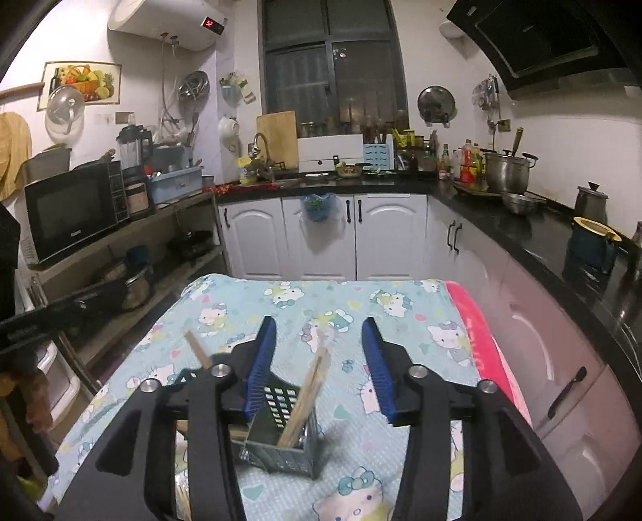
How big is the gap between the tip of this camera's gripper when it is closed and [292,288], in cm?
54.5

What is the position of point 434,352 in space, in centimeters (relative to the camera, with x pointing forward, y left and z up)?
(40.0, -21.4, -16.5)

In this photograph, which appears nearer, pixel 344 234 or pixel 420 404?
pixel 420 404

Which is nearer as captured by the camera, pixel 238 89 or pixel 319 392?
pixel 319 392

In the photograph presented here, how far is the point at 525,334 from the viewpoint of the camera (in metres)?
0.38

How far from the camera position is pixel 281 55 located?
1.55 meters

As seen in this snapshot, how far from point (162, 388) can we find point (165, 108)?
187.1cm

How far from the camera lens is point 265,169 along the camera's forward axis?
1.70 meters

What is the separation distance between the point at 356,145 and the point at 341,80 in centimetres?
60.5

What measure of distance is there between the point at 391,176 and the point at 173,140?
4.632 feet

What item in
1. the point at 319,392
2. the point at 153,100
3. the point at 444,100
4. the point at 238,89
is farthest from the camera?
the point at 238,89

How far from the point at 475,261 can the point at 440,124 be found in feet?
4.40

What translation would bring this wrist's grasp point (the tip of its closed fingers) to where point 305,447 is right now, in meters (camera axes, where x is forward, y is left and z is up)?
(0.055, 0.014, -0.137)

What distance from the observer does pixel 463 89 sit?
127.1cm

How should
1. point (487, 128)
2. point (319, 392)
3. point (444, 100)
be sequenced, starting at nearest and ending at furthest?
point (319, 392), point (487, 128), point (444, 100)

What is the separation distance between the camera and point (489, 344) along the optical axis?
0.39 meters

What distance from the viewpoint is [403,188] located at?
1233 mm

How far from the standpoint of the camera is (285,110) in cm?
176.3

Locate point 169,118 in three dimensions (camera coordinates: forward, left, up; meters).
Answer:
(1.259, 1.041, 1.007)

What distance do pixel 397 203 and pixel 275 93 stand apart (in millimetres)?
1460

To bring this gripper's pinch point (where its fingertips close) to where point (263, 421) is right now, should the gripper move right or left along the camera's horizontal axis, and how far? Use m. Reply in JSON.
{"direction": "left", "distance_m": 0.066}

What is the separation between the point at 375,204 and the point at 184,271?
109.4 centimetres

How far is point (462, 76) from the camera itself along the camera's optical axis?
1227mm

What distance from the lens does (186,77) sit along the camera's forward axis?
3.964 feet

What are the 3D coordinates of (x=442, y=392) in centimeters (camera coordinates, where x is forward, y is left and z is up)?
(6.4, -4.0, -4.2)

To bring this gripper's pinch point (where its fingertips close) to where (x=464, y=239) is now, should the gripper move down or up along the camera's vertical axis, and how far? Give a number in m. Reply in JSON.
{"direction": "up", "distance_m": 0.122}
